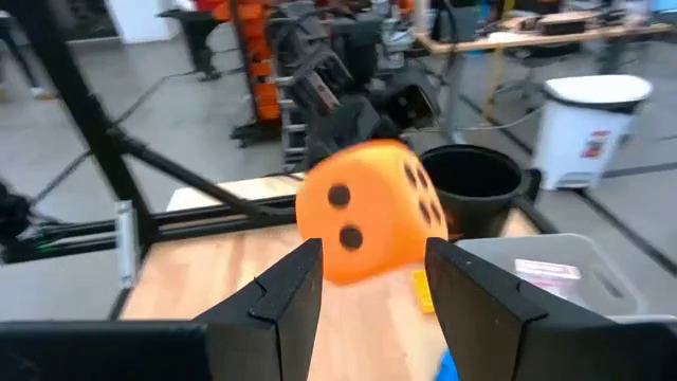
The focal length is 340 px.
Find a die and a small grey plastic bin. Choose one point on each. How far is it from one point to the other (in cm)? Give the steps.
Die: at (367, 201), depth ≈ 20.6 cm
Small grey plastic bin: at (605, 294), depth ≈ 44.9 cm
Gap in the image plane ≈ 36.2 cm
Depth gap = 44.9 - 20.6 = 24.3 cm
Total distance = √(gap in the image plane² + depth gap²) = √(36.2² + 24.3²) = 43.6 cm
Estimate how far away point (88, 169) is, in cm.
250.9
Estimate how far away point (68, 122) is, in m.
3.267
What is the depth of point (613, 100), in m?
1.686
